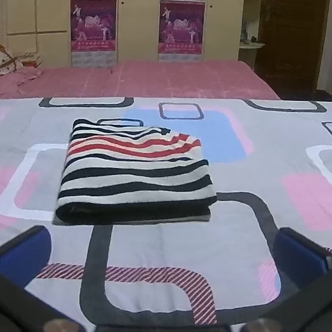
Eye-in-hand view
> Estimate depth: the spot at (183, 309). Tell me briefly.
0.34 meters.
> Estimate depth: the spot at (84, 72). Tell me briefly.
2.20 meters.
> Estimate depth: the spot at (131, 84). Tell me briefly.
1.83 meters.
> Estimate depth: the spot at (124, 54). Tell me briefly.
2.80 meters.
